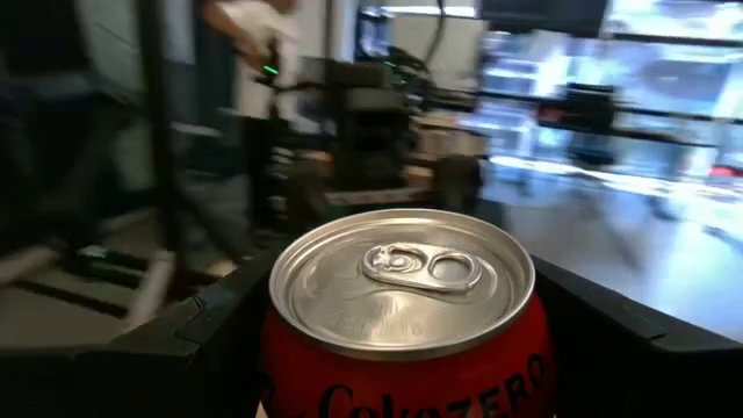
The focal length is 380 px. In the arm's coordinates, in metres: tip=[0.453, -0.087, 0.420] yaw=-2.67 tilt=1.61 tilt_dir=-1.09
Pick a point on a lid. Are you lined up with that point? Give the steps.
Lid: at (401, 285)
Spot straight below the gripper: (405, 269)
Error right in the image ≈ -0.005 m
Error up in the image ≈ -0.029 m
Image right, in the arm's axes = (cos(yaw), sin(yaw)) = (cos(-2.67), sin(-2.67)) = (-0.891, -0.454)
Image up, in the arm's axes = (-sin(yaw), cos(yaw)) = (0.454, -0.891)
Move = error right · image right + error up · image up = -0.005 · (-0.891, -0.454) + (-0.029) · (0.454, -0.891) = (-0.009, 0.028) m
Goal = tip + move = (0.453, -0.087) + (-0.009, 0.028) = (0.444, -0.059) m
Distance to move = √((-0.009)² + 0.028²) = 0.029 m
Lined up (within 0.02 m)? 0.029 ≥ 0.02, so no
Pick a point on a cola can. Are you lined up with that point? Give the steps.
Cola can: at (406, 332)
Spot straight below the gripper: (405, 269)
Error right in the image ≈ -0.005 m
Error up in the image ≈ -0.040 m
Image right, in the arm's axes = (cos(yaw), sin(yaw)) = (cos(-2.67), sin(-2.67)) = (-0.891, -0.454)
Image up, in the arm's axes = (-sin(yaw), cos(yaw)) = (0.454, -0.891)
Move = error right · image right + error up · image up = -0.005 · (-0.891, -0.454) + (-0.040) · (0.454, -0.891) = (-0.014, 0.038) m
Goal = tip + move = (0.453, -0.087) + (-0.014, 0.038) = (0.439, -0.049) m
Distance to move = √((-0.014)² + 0.038²) = 0.040 m
Lined up (within 0.02 m)? 0.040 ≥ 0.02, so no
